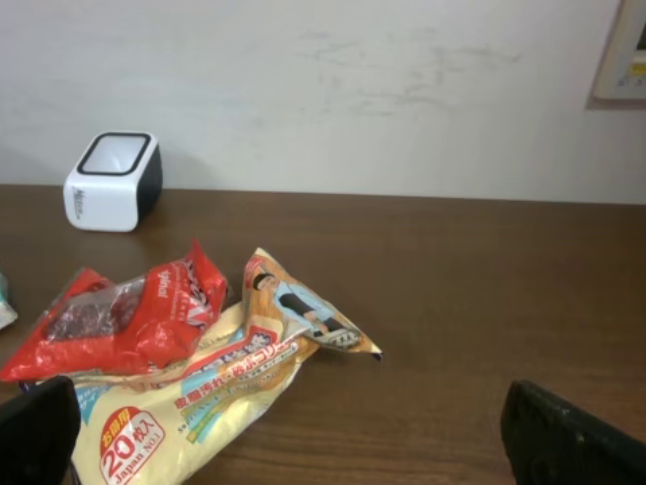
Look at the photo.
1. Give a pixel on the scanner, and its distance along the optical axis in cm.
(x=113, y=181), 48 cm
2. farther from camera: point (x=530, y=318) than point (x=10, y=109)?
no
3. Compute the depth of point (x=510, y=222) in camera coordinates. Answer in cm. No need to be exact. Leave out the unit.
57
